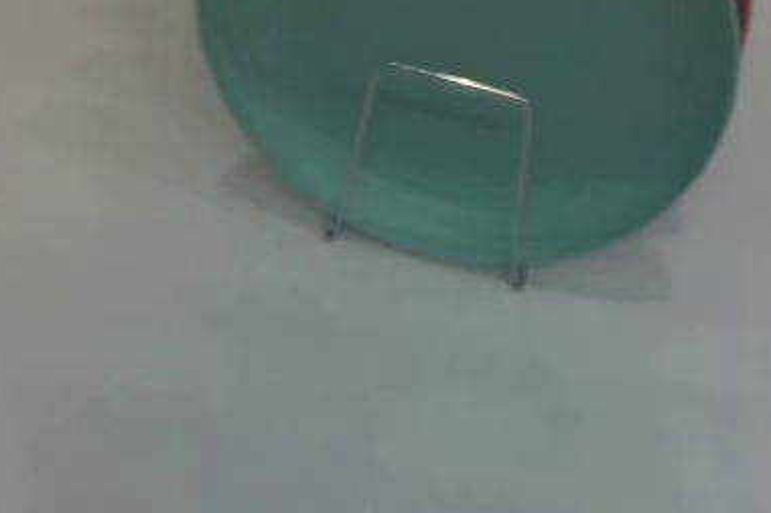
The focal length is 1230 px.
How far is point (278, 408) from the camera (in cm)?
49.3
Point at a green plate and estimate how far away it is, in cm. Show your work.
Position in the image: (475, 69)
Edges: (224, 102), (733, 102)
Size in the image = 733 - 224 = 509 px
Actual size ≈ 20.9 cm
Depth = focal length × actual size / size in the image = 1230 × 20.9 / 509 = 50.5 cm
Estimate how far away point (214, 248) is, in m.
0.53
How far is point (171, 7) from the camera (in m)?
0.61
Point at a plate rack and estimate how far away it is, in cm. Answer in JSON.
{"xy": [526, 175], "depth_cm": 53.0}
